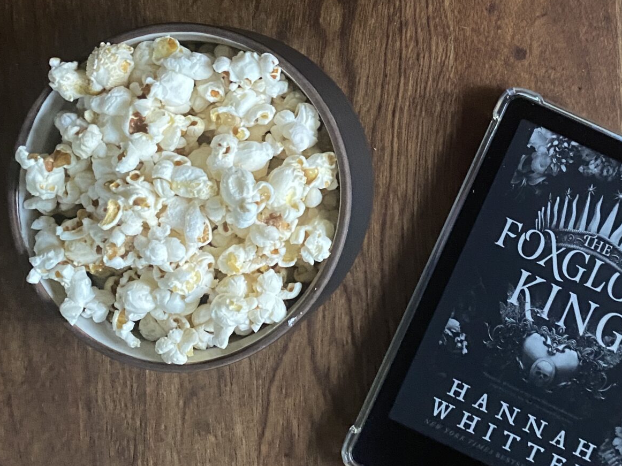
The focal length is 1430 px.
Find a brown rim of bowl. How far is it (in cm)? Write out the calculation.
Position in the image: (317, 280)
Opposite edges: (160, 367), (251, 33)
Size in pixels = sqrt((251 - 160)^2 + (367 - 33)^2) = 346 px
True size ≈ 13.8 cm
Distance = focal length * true size / size in pixels = 1430 * 13.8 / 346 = 57.0 cm
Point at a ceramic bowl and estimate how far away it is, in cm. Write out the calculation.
Position in the image: (347, 177)
Opposite edges: (21, 253), (369, 146)
Size in pixels = sqrt((369 - 21)^2 + (253 - 146)^2) = 364 px
True size ≈ 14.6 cm
Distance = focal length * true size / size in pixels = 1430 * 14.6 / 364 = 57.4 cm
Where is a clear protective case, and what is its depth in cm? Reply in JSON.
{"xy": [427, 274], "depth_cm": 62.0}
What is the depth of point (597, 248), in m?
0.622
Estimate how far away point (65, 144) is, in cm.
56.8
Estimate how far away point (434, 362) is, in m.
0.621
